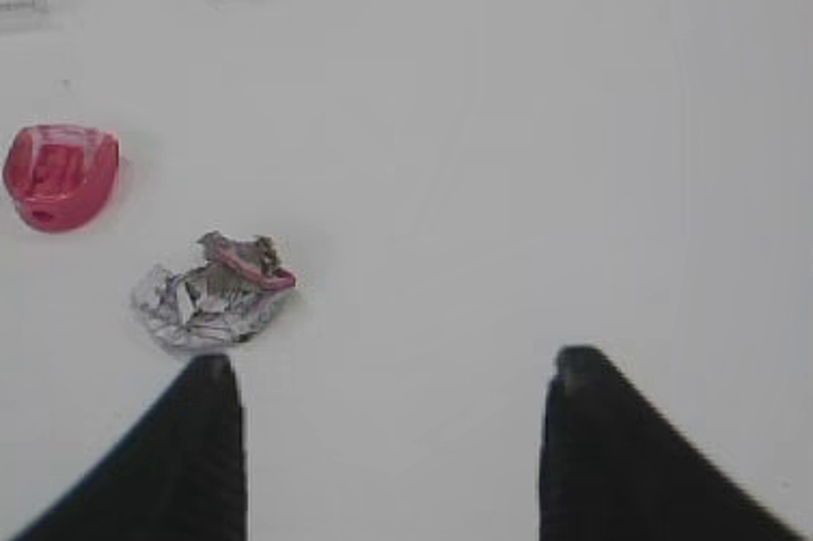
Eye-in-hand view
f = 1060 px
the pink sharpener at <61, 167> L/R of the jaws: Left
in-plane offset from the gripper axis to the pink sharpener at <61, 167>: Left by 11.5 centimetres, down by 9.0 centimetres
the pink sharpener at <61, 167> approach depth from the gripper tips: 25.6 centimetres
